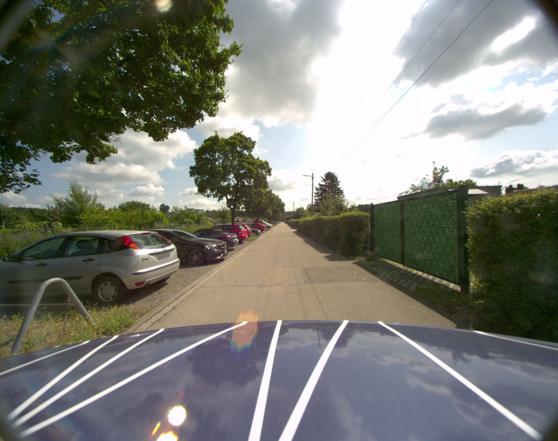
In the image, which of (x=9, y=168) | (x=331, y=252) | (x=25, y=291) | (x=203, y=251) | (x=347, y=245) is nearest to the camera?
(x=9, y=168)

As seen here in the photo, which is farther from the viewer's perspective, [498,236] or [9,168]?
[9,168]

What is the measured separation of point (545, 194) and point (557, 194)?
0.73 m

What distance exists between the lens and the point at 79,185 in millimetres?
28919

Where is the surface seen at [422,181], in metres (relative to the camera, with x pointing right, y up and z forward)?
(11.13, 3.24, 15.34)

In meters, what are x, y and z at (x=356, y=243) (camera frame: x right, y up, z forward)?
(3.24, -0.89, 8.31)

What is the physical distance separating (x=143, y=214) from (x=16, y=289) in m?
20.0

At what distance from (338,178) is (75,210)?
6052 centimetres

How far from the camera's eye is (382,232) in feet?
23.5

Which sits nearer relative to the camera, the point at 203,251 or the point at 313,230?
the point at 203,251

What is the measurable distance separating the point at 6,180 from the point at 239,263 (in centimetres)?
607

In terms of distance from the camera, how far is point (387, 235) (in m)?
6.86

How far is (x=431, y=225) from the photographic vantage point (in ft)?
15.2

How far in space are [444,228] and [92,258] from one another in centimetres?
734

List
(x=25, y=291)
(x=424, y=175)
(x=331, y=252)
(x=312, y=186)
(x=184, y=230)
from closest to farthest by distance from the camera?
(x=25, y=291) < (x=331, y=252) < (x=424, y=175) < (x=184, y=230) < (x=312, y=186)

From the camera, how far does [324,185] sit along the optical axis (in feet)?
203

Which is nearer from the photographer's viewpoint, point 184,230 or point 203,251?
point 203,251

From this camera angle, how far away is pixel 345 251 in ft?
28.4

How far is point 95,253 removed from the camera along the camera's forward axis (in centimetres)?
388

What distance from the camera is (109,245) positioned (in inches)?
157

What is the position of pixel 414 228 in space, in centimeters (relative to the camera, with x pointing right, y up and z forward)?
(370, -16, 537)

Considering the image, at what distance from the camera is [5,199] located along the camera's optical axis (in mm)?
3415

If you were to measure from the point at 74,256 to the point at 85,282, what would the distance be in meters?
0.88
